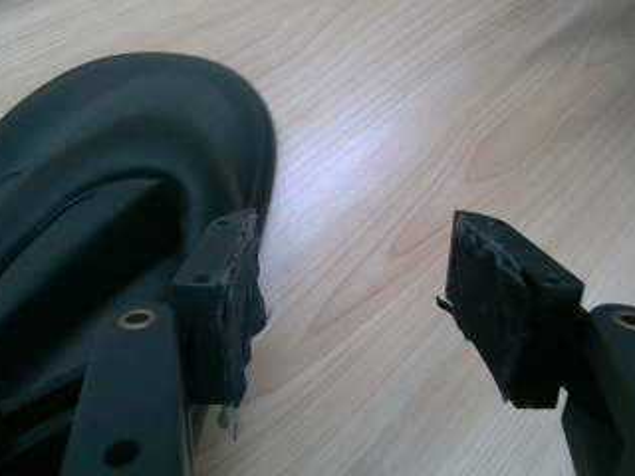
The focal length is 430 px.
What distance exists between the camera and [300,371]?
168 mm

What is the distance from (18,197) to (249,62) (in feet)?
0.405

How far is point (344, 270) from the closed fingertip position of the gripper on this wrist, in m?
0.075

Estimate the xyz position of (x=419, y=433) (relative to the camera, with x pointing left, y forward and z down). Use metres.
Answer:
(-0.040, 0.167, 0.076)

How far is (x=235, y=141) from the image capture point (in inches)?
7.22

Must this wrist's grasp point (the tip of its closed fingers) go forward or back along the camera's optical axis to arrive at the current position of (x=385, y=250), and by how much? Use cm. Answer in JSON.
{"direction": "forward", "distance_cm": 8.1}

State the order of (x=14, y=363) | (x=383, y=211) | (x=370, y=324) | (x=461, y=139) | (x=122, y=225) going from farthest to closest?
(x=461, y=139)
(x=383, y=211)
(x=370, y=324)
(x=122, y=225)
(x=14, y=363)

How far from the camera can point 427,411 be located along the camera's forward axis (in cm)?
17.1

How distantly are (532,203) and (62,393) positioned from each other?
217 mm

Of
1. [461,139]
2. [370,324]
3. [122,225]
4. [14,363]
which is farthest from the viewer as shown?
[461,139]

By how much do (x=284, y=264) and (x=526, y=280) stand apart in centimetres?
11.8

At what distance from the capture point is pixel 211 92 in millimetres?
189

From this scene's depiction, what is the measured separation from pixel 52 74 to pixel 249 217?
15.9 cm

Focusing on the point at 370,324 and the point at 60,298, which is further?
the point at 370,324

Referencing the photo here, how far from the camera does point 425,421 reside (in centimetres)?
17.0

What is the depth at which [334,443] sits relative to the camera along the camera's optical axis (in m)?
0.160

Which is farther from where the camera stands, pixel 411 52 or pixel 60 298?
pixel 411 52

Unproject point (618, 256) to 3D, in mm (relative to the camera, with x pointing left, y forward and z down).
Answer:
(-150, 215, 9)

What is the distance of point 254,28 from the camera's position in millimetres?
226

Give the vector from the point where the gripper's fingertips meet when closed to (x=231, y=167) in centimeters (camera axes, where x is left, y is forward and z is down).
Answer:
(4.4, 6.6, -3.1)

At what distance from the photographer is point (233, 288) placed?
0.246ft

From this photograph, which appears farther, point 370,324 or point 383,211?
point 383,211

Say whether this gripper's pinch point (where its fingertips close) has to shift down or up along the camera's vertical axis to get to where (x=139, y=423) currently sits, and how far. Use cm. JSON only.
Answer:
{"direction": "down", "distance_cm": 2.0}

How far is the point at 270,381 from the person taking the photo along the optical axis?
164 mm

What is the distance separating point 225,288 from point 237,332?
0.40 inches

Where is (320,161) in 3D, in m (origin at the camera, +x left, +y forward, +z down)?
(-0.001, 0.204, -0.036)

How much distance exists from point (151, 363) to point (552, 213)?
0.702ft
